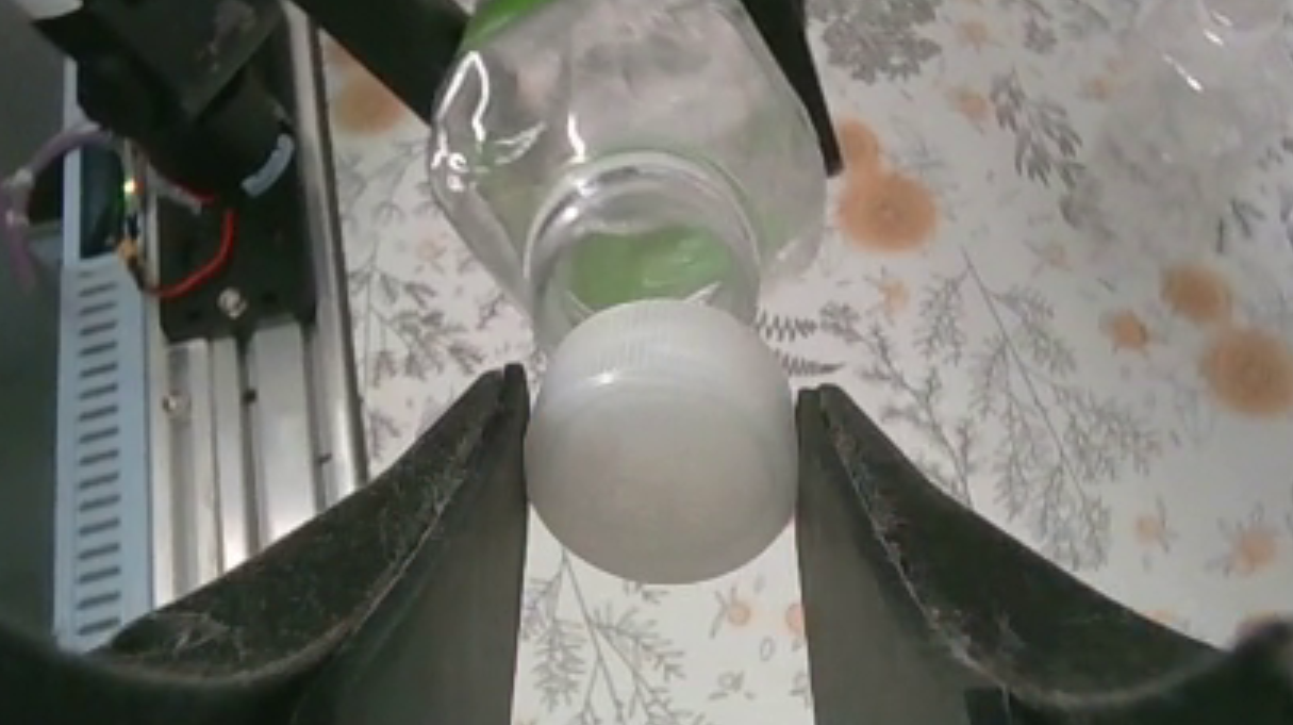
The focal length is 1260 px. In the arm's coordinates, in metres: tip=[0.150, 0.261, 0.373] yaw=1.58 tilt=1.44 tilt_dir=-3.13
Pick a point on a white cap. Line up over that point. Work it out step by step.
White cap: pixel (662, 413)
Where the gripper would land: (665, 408)
Error right in the picture ≈ 0.000 m
Error up in the picture ≈ -0.005 m
Picture right, in the arm's axes = (cos(yaw), sin(yaw)) = (cos(1.58), sin(1.58)) = (-0.009, 1.000)
Picture up, in the arm's axes = (-sin(yaw), cos(yaw)) = (-1.000, -0.009)
Move = error right × picture right + error up × picture up = 0.000 × (-0.009, 1.000) + (-0.005) × (-1.000, -0.009) = (0.005, 0.000) m
New position = tip + move = (0.150, 0.261) + (0.005, 0.000) = (0.155, 0.261) m
Distance to move = √(0.005² + 0.000²) = 0.005 m
Already lined up (within 0.02 m)? 0.005 < 0.02, so yes
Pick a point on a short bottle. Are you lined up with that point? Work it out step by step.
Short bottle: pixel (627, 158)
Where the gripper would land: (665, 408)
Error right in the picture ≈ -0.006 m
Error up in the picture ≈ 0.041 m
Picture right, in the arm's axes = (cos(yaw), sin(yaw)) = (cos(1.58), sin(1.58)) = (-0.009, 1.000)
Picture up, in the arm's axes = (-sin(yaw), cos(yaw)) = (-1.000, -0.009)
Move = error right × picture right + error up × picture up = -0.006 × (-0.009, 1.000) + 0.041 × (-1.000, -0.009) = (-0.041, -0.006) m
New position = tip + move = (0.150, 0.261) + (-0.041, -0.006) = (0.109, 0.255) m
Distance to move = √((-0.041)² + (-0.006)²) = 0.041 m
Lined up (within 0.02 m)? 0.041 ≥ 0.02, so no
